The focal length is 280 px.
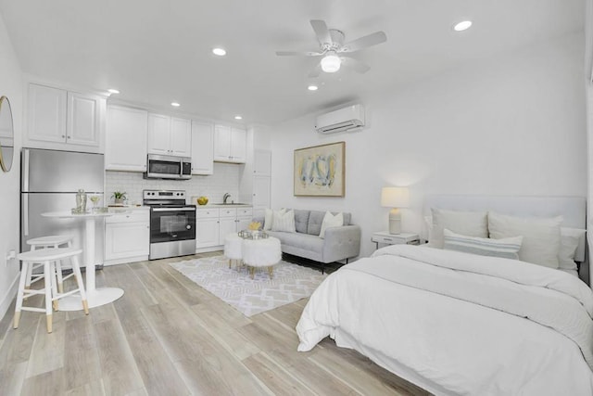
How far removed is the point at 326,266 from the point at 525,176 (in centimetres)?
276

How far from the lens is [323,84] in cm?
376

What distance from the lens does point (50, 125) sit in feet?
12.2

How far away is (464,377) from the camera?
4.51 ft

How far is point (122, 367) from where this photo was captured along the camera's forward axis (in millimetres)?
1840

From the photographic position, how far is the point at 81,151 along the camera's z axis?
3992 millimetres

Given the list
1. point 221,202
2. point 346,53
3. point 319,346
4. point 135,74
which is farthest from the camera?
point 221,202

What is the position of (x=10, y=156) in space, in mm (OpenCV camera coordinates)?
(-2925, -427, 2865)

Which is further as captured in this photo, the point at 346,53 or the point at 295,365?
the point at 346,53

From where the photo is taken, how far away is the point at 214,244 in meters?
5.37

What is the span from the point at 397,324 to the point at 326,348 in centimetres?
69

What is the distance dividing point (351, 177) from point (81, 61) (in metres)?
3.75

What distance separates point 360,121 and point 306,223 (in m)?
1.91

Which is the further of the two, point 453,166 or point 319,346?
point 453,166

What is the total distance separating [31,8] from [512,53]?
4374mm

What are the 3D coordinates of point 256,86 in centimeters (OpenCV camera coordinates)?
(-55, -152, 384)

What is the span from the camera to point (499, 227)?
2.48m

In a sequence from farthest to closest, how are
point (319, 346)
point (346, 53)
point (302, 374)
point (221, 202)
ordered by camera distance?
point (221, 202), point (346, 53), point (319, 346), point (302, 374)

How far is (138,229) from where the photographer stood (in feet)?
14.8

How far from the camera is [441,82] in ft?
11.1

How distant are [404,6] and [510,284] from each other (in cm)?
210

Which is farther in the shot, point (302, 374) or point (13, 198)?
point (13, 198)

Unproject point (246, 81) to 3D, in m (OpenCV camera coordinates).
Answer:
(-0.66, -1.52, 3.65)
